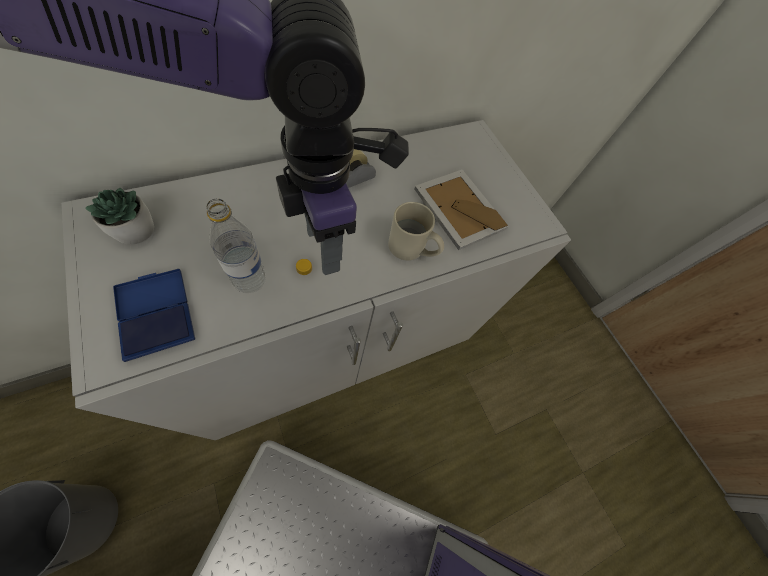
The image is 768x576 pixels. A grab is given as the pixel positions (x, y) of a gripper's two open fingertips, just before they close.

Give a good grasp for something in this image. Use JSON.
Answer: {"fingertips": [[290, 270], [316, 266]]}

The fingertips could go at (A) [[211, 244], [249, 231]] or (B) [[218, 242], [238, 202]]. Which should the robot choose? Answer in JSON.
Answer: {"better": "B", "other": "misses"}

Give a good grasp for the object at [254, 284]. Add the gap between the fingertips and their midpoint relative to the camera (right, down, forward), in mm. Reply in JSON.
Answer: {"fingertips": [[205, 231], [243, 219]], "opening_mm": 54, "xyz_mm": [-228, -90, 504]}

